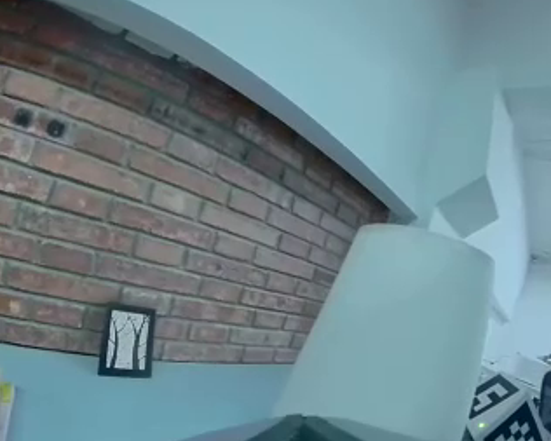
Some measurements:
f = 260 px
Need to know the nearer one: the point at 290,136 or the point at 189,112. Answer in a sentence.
It looks like the point at 189,112 is nearer.
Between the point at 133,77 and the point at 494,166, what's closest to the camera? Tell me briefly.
Looks like the point at 133,77.
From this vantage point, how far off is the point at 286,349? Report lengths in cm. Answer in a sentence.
I'd estimate 81.2cm.
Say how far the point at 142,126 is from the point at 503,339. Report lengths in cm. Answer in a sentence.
That's roughly 591.1cm.
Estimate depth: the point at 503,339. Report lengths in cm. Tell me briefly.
355.8cm, roughly.
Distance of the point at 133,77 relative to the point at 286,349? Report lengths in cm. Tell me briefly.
Looks like 86.9cm.
